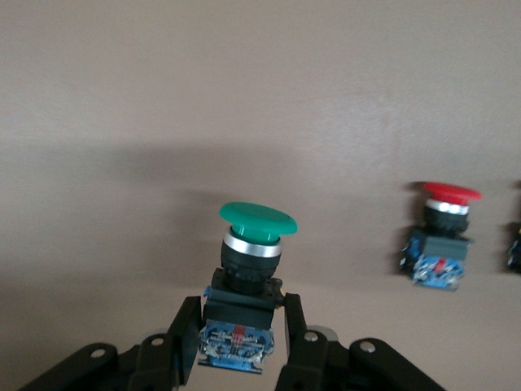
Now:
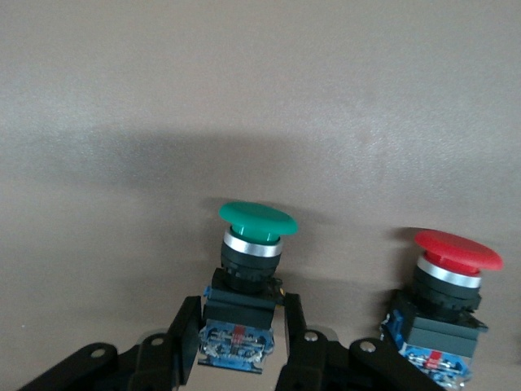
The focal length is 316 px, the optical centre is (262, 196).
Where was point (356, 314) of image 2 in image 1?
[385, 244]
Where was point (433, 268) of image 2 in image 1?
[437, 205]
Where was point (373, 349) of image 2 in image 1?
on the gripper
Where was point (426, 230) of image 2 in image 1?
[431, 182]
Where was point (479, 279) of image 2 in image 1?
[467, 209]
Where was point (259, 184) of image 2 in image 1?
[315, 157]
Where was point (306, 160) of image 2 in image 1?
[347, 139]
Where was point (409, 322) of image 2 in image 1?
[424, 241]
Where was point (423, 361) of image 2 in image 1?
[434, 266]
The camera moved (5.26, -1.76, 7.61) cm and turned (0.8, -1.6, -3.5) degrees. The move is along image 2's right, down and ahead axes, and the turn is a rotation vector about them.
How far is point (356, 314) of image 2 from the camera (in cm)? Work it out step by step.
Match in image 1: (385, 244)
Lens distortion: small
Without the rotation = (385, 244) rotated by (-0.8, 1.6, 3.5) degrees = (392, 257)
Shift in y = 257 - 314 = -57 px
Pixels from centre = 257 - 196 = 61 px
Depth = (focal length · move down - pixels from centre · move ahead) / shift = (316 · (-1.76) - 61 · 7.61) / (-57) = (-556.16 - 464.21) / (-57) = -1020.37 / (-57) = 17.9 cm
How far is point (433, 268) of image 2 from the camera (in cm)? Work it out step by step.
Match in image 1: (437, 205)
Lens distortion: small
Without the rotation = (437, 205) rotated by (-0.8, 1.6, 3.5) degrees = (448, 221)
Shift in y = 221 - 268 = -47 px
Pixels from centre = 221 - 196 = 25 px
Depth = (focal length · move down - pixels from centre · move ahead) / shift = (316 · (-1.76) - 25 · 7.61) / (-47) = (-556.16 - 190.25) / (-47) = -746.41 / (-47) = 15.9 cm
